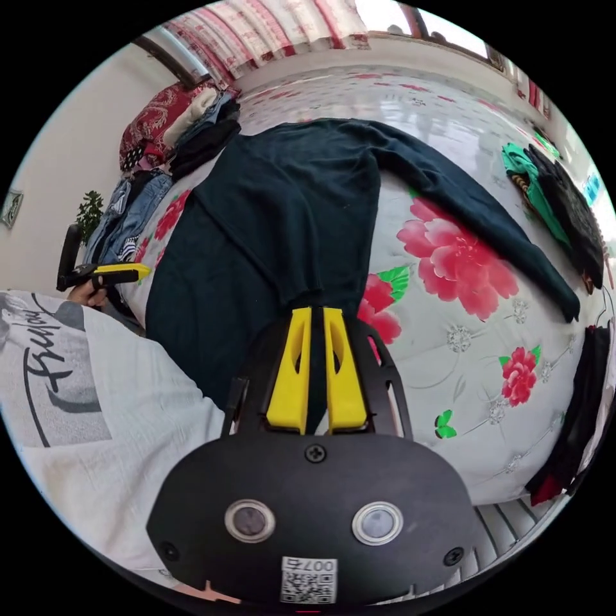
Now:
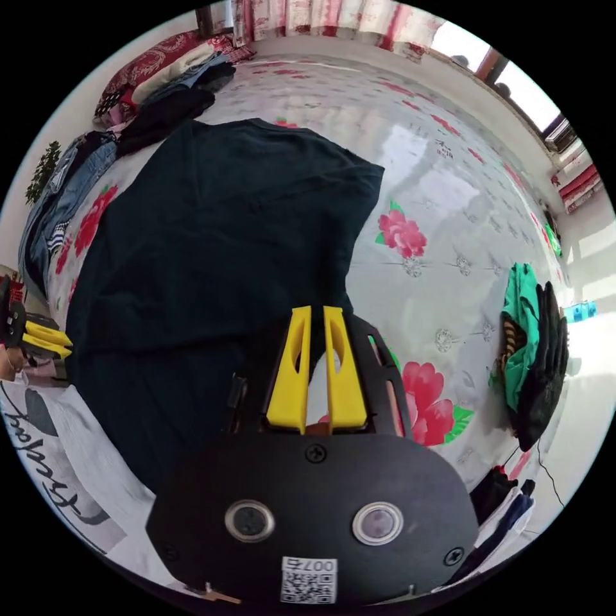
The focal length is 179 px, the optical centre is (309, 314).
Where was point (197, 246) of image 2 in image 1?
[279, 176]
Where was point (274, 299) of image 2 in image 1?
[338, 180]
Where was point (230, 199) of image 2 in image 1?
[291, 155]
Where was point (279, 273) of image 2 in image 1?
[336, 170]
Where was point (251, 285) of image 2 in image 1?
[321, 179]
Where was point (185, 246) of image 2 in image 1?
[270, 179]
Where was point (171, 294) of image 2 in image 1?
[267, 199]
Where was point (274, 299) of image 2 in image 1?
[338, 179]
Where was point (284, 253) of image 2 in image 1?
[335, 163]
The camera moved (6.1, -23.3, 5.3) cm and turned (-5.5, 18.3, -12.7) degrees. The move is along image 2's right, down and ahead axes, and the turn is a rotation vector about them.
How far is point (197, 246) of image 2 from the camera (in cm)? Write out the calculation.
Match in image 1: (279, 176)
Lens distortion: too large to triangulate
Depth ≈ 19.4 cm
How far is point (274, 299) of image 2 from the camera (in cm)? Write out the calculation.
Match in image 1: (338, 179)
Lens distortion: too large to triangulate
Depth ≈ 19.6 cm
